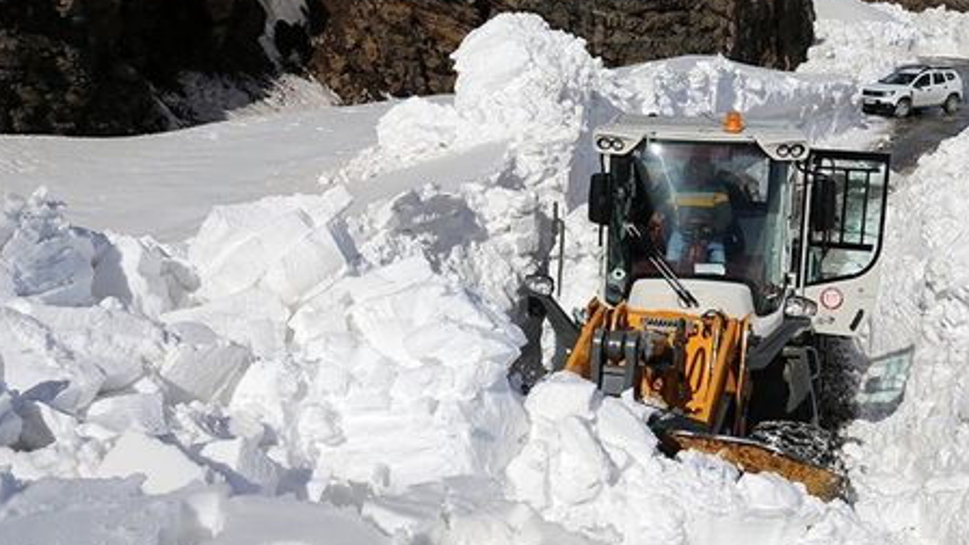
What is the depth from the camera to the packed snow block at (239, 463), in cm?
560.9
